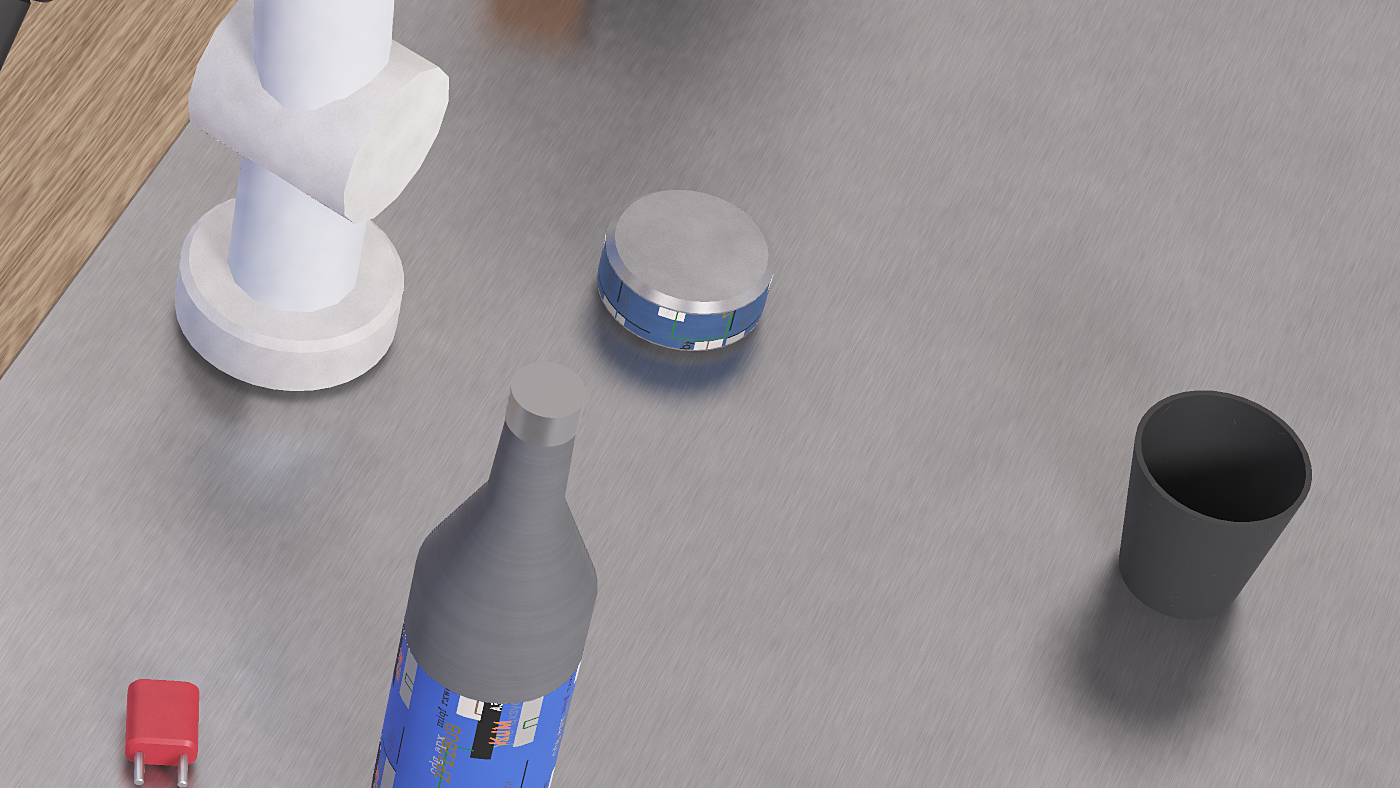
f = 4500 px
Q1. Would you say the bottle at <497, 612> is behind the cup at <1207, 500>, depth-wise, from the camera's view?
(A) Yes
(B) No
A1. B

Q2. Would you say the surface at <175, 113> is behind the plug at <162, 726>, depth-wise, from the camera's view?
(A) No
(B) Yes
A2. B

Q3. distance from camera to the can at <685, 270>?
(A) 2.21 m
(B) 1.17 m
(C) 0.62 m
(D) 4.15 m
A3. A

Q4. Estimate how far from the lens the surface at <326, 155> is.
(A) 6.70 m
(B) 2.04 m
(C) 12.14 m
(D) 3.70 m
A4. B

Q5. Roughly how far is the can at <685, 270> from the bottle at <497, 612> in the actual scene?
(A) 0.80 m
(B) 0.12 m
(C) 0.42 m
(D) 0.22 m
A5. C

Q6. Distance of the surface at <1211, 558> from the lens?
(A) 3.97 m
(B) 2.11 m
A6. B

